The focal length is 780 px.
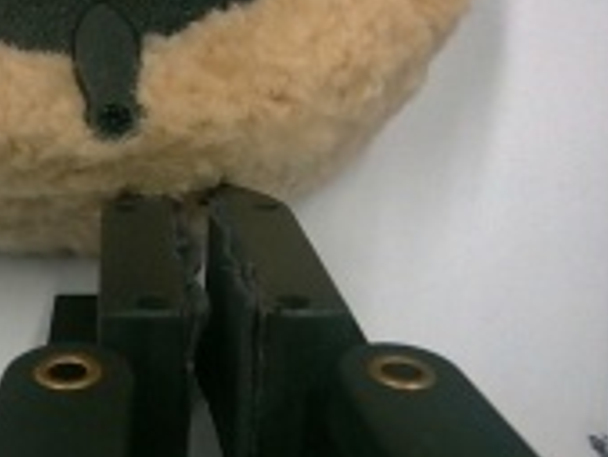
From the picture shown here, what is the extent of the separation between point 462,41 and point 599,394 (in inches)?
2.48

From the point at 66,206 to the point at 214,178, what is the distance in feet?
0.063

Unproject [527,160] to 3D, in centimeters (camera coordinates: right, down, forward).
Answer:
(3.4, -1.1, 13.5)

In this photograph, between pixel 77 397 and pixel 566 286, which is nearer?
pixel 77 397

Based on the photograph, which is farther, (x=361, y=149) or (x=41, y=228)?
(x=361, y=149)

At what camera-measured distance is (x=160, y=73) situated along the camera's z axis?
0.318 ft

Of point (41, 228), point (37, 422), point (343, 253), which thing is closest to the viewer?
point (37, 422)

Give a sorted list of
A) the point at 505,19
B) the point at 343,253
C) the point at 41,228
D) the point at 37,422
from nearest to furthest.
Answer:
the point at 37,422 → the point at 41,228 → the point at 343,253 → the point at 505,19

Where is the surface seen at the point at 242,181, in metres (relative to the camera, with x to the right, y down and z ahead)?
(-0.008, -0.006, 0.103)

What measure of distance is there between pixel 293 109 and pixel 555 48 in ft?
0.219

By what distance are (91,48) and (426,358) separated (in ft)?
0.178

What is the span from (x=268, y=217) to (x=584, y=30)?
0.271 ft

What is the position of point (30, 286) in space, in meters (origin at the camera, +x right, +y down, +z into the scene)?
(-0.035, 0.007, 0.097)

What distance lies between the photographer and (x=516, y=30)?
14.9 centimetres

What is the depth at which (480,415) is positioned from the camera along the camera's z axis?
7.3 centimetres

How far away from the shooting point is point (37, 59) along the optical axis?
3.68 inches

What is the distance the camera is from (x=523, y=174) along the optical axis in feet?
0.439

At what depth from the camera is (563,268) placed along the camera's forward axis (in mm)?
127

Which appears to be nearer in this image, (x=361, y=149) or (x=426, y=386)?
(x=426, y=386)

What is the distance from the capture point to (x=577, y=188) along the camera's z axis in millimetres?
135

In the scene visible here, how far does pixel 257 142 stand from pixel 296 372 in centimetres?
3.2

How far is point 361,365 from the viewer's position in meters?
0.078

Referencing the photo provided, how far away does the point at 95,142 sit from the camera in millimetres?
92
